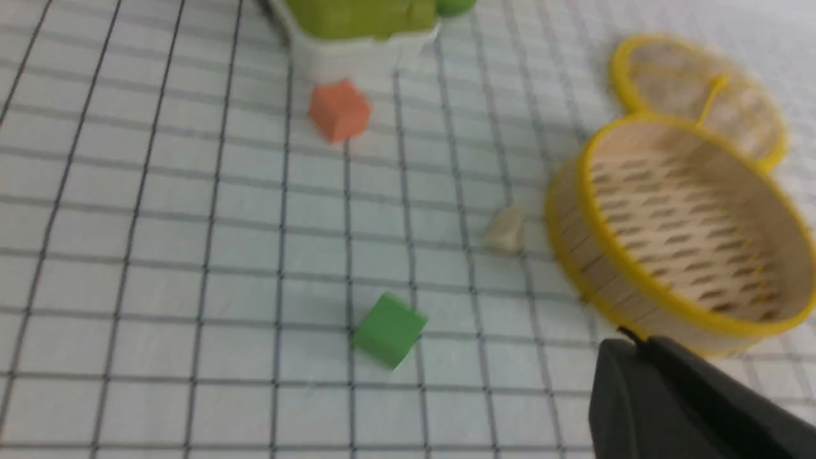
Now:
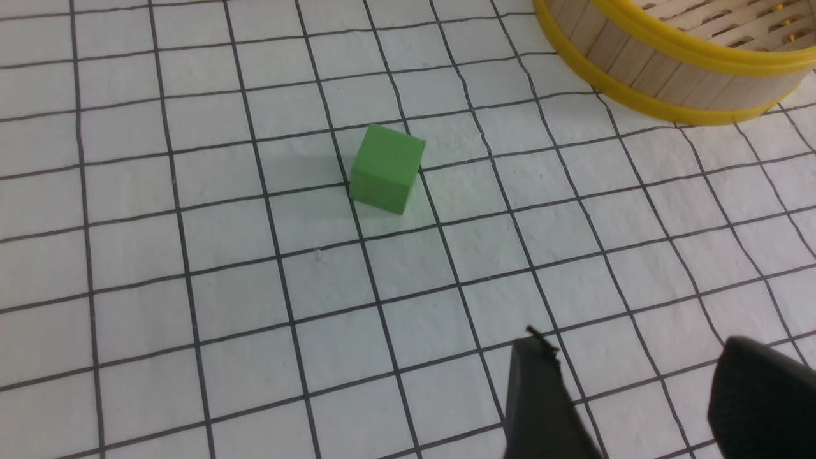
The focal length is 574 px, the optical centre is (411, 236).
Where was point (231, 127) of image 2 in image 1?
[263, 257]
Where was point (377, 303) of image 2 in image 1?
[351, 447]
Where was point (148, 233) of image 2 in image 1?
[166, 337]
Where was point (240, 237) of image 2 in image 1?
[245, 360]
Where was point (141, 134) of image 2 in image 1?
[184, 246]
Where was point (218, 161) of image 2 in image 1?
[245, 286]
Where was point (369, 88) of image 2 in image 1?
[389, 252]
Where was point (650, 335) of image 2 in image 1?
out of view
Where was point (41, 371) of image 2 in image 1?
out of view
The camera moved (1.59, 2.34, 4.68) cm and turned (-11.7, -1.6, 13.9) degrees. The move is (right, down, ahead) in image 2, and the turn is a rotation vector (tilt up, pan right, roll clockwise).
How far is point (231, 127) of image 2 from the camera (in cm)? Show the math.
Same point in image 1: (263, 257)
Lens distortion: small
With the camera's turn undone = (263, 257) rotated by (11.7, 1.6, -13.9) degrees = (274, 174)
Parallax in y = 174 - 127 = 47 px
Pixels from centre = 174 - 236 = -62 px
Depth = (focal length * move down - pixels from centre * move ahead) / parallax = (574 * 2.34 - (-62) * 4.68) / 47 = (1343.16 - (-290.16)) / 47 = 1633.32 / 47 = 34.8 cm
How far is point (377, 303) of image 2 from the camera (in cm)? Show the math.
Same point in image 1: (351, 447)
Lens distortion: small
With the camera's turn undone = (351, 447) rotated by (11.7, 1.6, -13.9) degrees = (406, 328)
Parallax in x = 406 - 377 = 29 px
Pixels from centre = 406 - 411 = -5 px
Depth = (focal length * move right - pixels from centre * move ahead) / parallax = (574 * 1.59 - (-5) * 4.68) / 29 = (912.66 - (-23.4)) / 29 = 936.06 / 29 = 32.3 cm
